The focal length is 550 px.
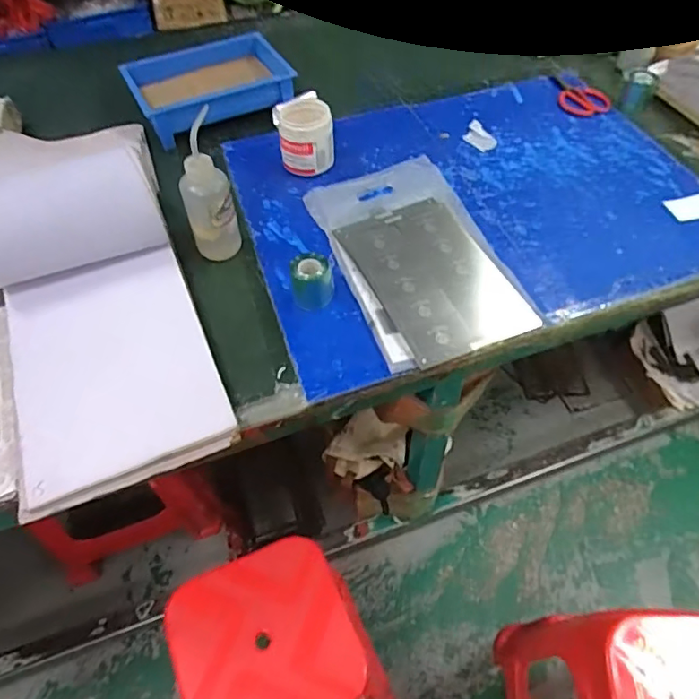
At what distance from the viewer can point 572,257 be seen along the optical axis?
895 millimetres

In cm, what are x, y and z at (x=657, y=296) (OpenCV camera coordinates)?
(47.8, -8.3, 85.8)

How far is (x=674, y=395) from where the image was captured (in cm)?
149.7

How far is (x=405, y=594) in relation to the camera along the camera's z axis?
4.406 feet

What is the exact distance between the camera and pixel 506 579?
4.432 ft

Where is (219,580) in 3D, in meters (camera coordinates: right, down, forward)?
(-0.215, 0.381, 0.912)

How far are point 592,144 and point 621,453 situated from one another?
86.4 centimetres

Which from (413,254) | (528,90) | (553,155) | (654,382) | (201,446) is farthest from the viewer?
(654,382)

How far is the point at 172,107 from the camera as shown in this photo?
43.46 inches

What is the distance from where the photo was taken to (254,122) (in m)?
1.167

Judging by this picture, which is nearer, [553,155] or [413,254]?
[413,254]

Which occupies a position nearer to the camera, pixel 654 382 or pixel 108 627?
pixel 108 627

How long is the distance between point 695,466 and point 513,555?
1.876 ft

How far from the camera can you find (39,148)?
3.486ft

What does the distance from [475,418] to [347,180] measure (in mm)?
885

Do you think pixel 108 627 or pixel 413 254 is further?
pixel 108 627

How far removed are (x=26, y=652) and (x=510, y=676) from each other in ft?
3.401

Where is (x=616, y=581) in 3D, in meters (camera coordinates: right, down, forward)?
(0.645, 0.561, 1.336)

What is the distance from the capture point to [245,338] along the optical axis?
81.5 centimetres

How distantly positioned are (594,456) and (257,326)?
1.117 metres

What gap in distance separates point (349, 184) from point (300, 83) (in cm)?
29.6

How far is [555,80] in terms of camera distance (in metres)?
1.206

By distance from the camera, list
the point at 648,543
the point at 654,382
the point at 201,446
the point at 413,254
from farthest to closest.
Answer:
1. the point at 654,382
2. the point at 648,543
3. the point at 413,254
4. the point at 201,446
